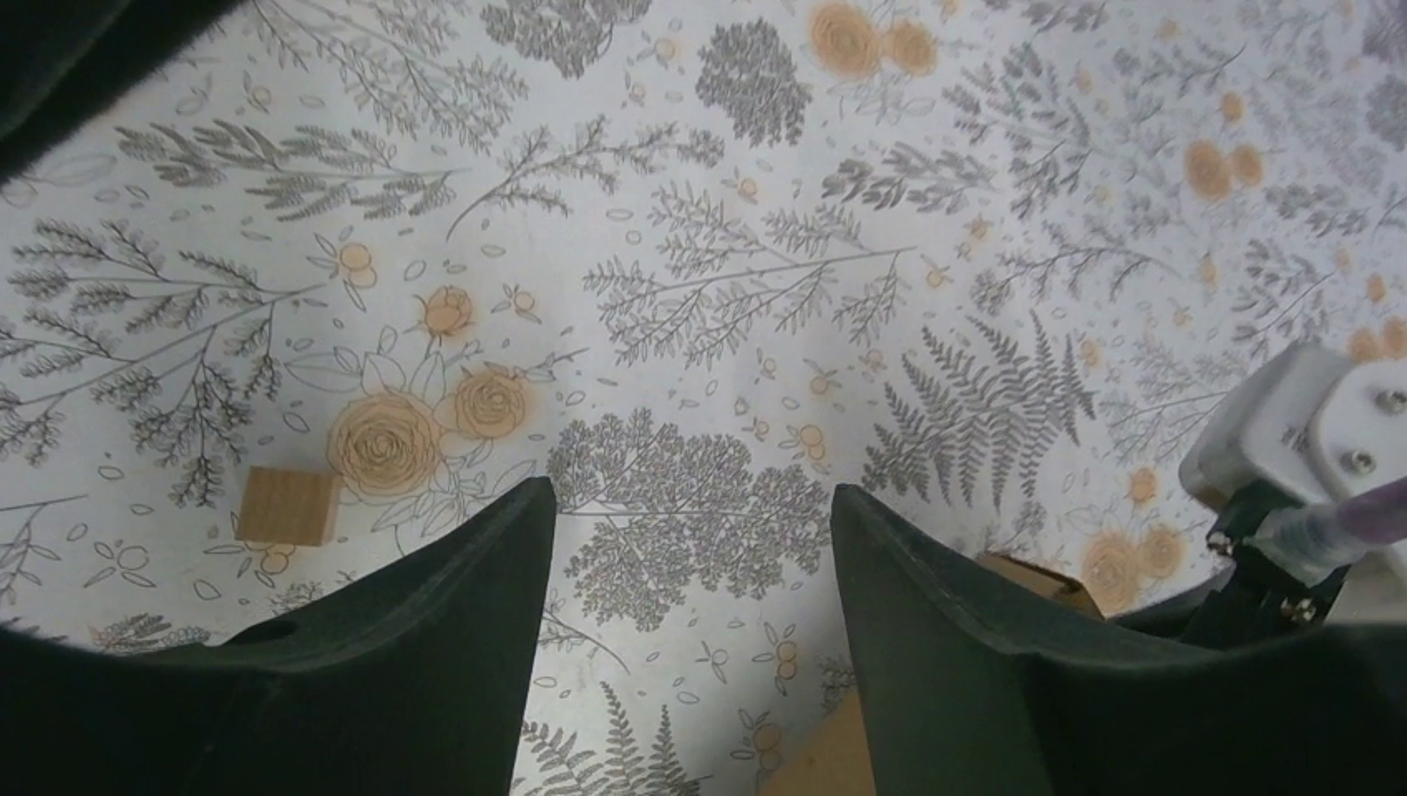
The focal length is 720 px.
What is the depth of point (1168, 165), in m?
0.43
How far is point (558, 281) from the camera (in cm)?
29.4
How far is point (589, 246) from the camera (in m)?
0.30
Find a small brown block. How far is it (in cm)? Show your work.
Pixel: (291, 498)
Endpoints: (285, 543), (292, 471)
Apparent size = sqrt((292 - 285)**2 + (543 - 471)**2) = 72 px
Physical size ~ 2.3 cm
Distance from the camera = focal length * physical size / apparent size = 720 * 2.3 / 72 = 23.0 cm
